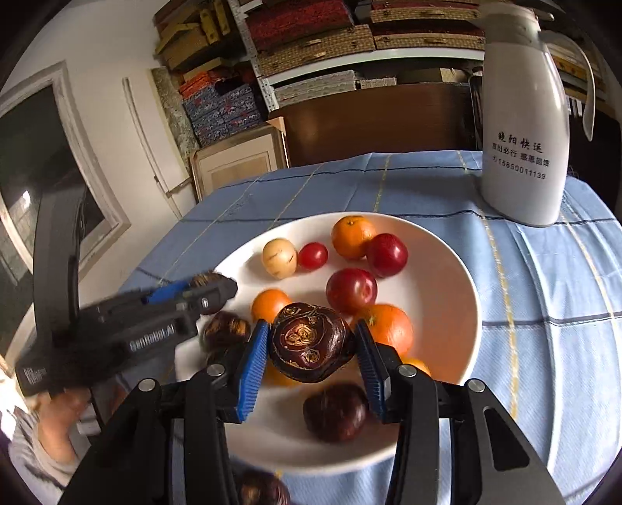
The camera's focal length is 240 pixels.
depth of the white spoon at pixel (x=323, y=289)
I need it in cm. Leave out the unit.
not found
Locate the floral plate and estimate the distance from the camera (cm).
can't see any floral plate
Which one is closer to the lens, the surface at (x=182, y=377) or the surface at (x=379, y=166), in this image?
surface at (x=182, y=377)
Locate a white oval plate and estimate the distance from the camera (cm).
(x=459, y=272), 16.7 centimeters
